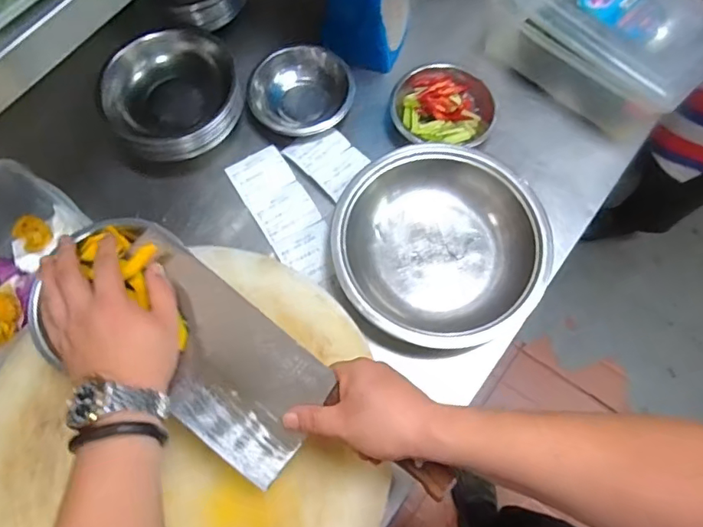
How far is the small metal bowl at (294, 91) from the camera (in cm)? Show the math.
Edge pixels: (247, 91), (355, 91)
Physical size ≈ 15.5 cm
Size in the image = 355 − 247 = 108 px
Focal length ≈ 510 px
Depth = focal length × physical size ÷ size in the image = 510 × 15.5 ÷ 108 = 73.2 cm
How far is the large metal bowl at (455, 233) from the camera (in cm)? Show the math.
Edge pixels: (330, 246), (553, 246)
Physical size ≈ 28.4 cm
Size in the image = 553 − 330 = 223 px
Depth = focal length × physical size ÷ size in the image = 510 × 28.4 ÷ 223 = 65.0 cm
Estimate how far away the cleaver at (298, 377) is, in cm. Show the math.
Edge pixels: (135, 241), (441, 500)
Physical size ≈ 34.9 cm
Size in the image = √((441 − 135)² + (500 − 241)²) = 401 px
Depth = focal length × physical size ÷ size in the image = 510 × 34.9 ÷ 401 = 44.4 cm
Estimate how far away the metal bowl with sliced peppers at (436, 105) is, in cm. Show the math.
Edge pixels: (390, 105), (495, 105)
Physical size ≈ 15.1 cm
Size in the image = 495 − 390 = 105 px
Depth = focal length × physical size ÷ size in the image = 510 × 15.1 ÷ 105 = 73.3 cm
